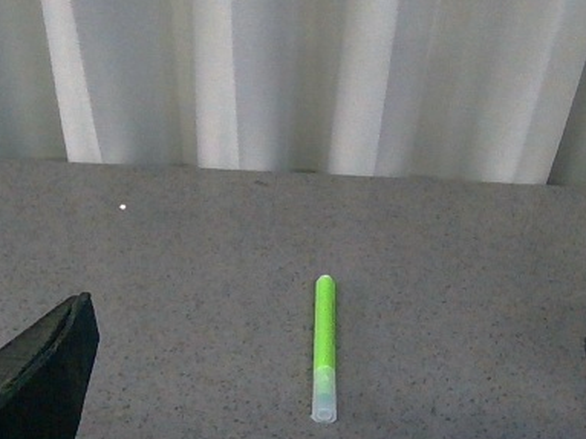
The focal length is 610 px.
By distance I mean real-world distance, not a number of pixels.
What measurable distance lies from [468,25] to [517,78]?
0.074 m

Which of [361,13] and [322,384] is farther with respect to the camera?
[361,13]

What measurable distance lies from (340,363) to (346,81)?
0.298m

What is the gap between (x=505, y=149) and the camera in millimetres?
661

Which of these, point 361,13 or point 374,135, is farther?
point 374,135

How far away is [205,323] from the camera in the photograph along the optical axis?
1.555 ft

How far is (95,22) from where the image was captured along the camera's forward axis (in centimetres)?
58.1

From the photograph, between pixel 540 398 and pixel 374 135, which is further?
pixel 374 135

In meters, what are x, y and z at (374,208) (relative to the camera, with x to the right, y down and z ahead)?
(0.082, -0.011, 0.623)

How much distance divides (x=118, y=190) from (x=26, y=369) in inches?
22.57

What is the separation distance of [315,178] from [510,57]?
23.4cm

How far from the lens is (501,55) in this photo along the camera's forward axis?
2.029ft

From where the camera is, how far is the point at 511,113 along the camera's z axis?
0.637m

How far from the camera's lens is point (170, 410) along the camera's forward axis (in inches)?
15.93

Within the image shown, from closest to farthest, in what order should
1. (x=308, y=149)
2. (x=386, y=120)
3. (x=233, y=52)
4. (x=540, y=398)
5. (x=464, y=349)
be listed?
(x=540, y=398) → (x=464, y=349) → (x=233, y=52) → (x=386, y=120) → (x=308, y=149)

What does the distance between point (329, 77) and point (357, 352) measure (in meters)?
0.308

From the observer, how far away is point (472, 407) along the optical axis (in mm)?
421

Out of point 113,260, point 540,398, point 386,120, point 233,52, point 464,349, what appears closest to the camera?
point 540,398

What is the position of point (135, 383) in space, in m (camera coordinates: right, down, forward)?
(-0.108, 0.112, 0.422)

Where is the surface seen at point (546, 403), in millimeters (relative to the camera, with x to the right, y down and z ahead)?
(175, 126, 428)

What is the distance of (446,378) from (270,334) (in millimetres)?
132

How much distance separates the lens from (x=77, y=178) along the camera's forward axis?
646 mm

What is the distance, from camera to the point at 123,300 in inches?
19.32
